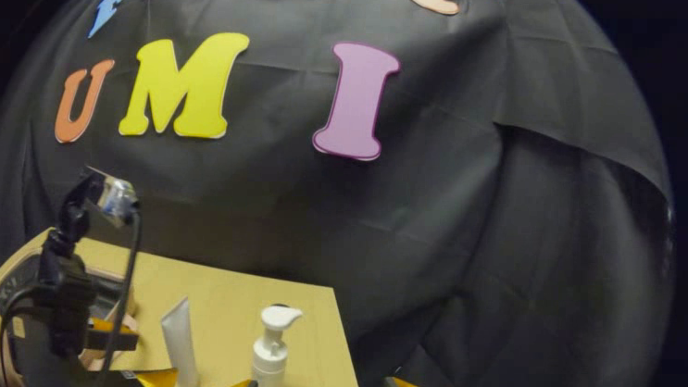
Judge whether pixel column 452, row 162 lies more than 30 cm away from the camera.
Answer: Yes.
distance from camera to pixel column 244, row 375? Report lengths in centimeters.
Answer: About 35.6 cm.
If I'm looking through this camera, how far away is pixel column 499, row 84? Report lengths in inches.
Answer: The camera is 28.6 in from pixel column 499, row 84.
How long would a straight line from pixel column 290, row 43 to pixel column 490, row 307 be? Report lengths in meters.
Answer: Close to 0.935 m.
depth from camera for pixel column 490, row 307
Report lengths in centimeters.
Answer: 66.6 cm.
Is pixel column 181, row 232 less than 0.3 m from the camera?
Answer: No.
